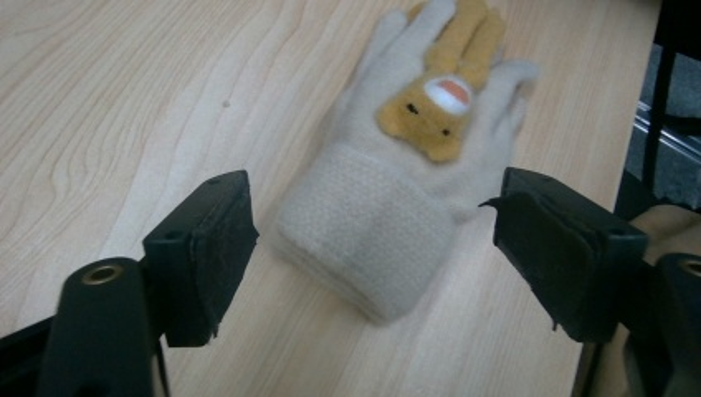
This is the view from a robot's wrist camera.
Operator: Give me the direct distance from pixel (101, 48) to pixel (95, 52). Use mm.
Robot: Roughly 4 mm
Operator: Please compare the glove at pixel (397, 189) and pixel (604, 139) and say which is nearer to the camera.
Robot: The glove at pixel (397, 189)
